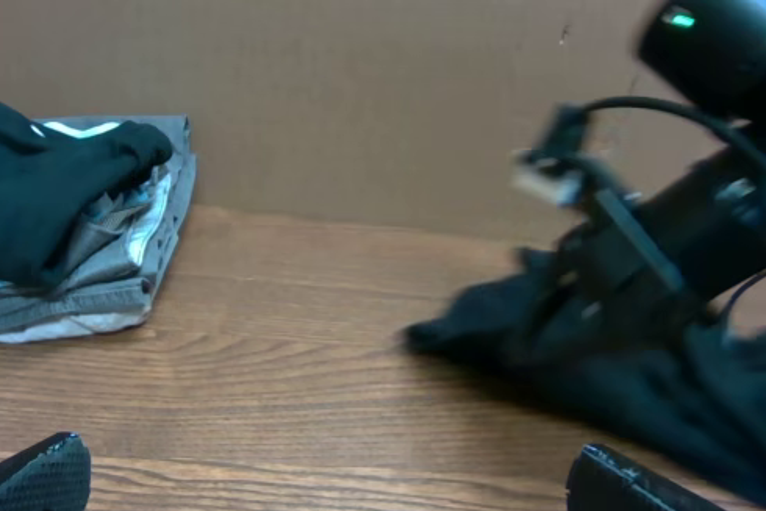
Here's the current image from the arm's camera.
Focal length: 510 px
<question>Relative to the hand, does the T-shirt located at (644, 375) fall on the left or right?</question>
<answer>Confirmed: right.</answer>
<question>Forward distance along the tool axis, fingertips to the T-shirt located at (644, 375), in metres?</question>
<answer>Around 0.230 m to go.</answer>
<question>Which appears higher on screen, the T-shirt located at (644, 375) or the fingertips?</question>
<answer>In the photo, the T-shirt located at (644, 375) appears higher than the fingertips.</answer>
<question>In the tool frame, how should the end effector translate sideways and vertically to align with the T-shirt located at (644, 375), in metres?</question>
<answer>Move 0.227 m to the right and 0.150 m down.</answer>
